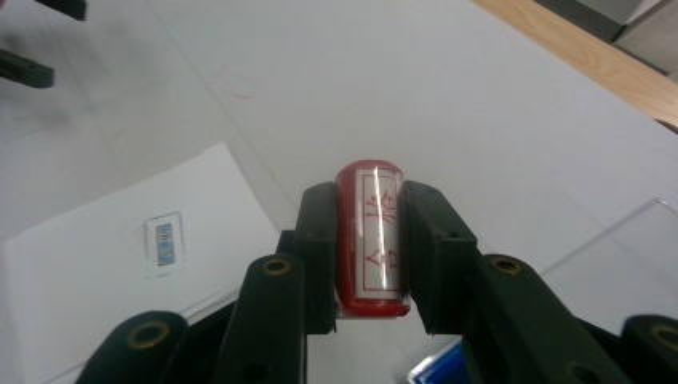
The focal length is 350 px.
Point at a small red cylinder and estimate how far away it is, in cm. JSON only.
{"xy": [373, 298], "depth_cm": 8.9}
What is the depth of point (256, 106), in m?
0.292
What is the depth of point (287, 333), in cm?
5.4
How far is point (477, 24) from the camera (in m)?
0.358
